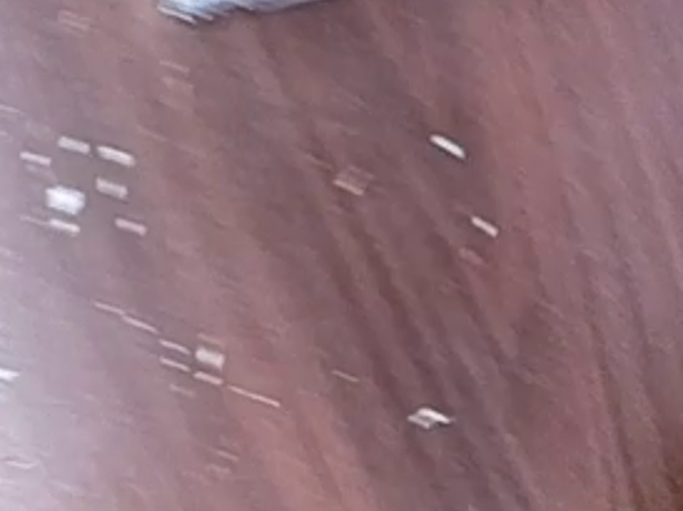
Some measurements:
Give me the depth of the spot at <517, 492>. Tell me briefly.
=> From the viewpoint of this photo, the spot at <517, 492> is 21.4 centimeters away.
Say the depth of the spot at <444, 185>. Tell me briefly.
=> From where the picture was taken, the spot at <444, 185> is about 20.2 centimeters away.
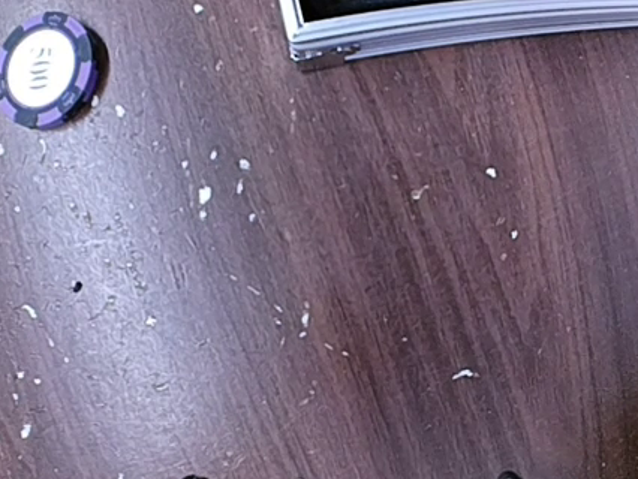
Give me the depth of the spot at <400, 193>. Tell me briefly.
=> From the viewpoint of this photo, the spot at <400, 193> is 15.6 centimeters away.
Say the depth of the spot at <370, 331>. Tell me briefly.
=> From where the picture was taken, the spot at <370, 331> is about 15.9 centimeters away.
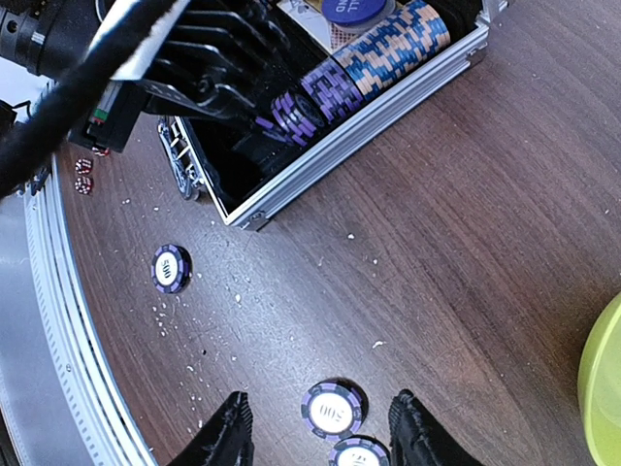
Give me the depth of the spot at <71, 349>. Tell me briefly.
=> From the viewpoint of this photo, the spot at <71, 349> is 30.5 centimeters away.
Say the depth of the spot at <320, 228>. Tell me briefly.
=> From where the picture was taken, the spot at <320, 228> is about 20.9 centimeters away.
